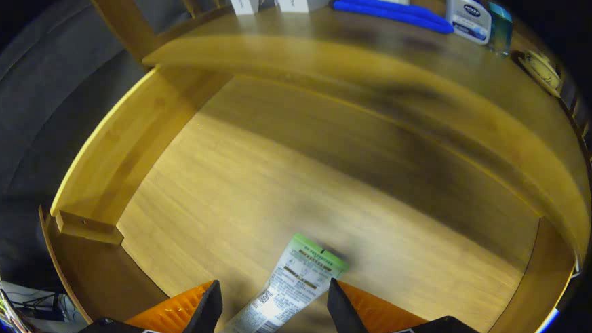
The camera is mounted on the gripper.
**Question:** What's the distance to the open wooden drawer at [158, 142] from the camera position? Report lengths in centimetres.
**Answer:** 23.5 cm.

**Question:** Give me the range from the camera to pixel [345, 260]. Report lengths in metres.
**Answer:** 0.166 m.

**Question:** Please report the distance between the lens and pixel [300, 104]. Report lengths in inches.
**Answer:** 10.2 in.

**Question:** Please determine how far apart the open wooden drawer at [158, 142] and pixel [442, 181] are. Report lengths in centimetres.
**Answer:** 32.2 cm.

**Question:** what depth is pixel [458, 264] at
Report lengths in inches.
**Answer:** 5.8 in.

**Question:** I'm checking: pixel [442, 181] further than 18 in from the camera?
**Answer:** No.

